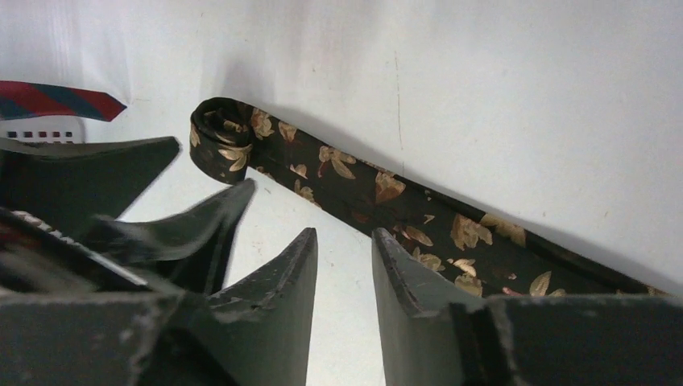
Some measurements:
Prompt: Compute the depth of pixel <239, 148> in camera coordinates.
Response: 10.2 inches

Prompt: How far does the camera sit from pixel <643, 198>?
Response: 7.3 inches

Prompt: Estimate depth: pixel <8, 219>.
Response: 4.0 inches

Prompt: Is pixel <563, 178> farther from the camera than pixel <329, 318>, or is it the other way around?
Response: Pixel <329, 318>

Prompt: How far back from the lens is pixel <555, 75>?
Response: 7.7 inches

Prompt: Work out how far pixel <203, 190> is from the camera's viewpoint.
Response: 13.1 inches

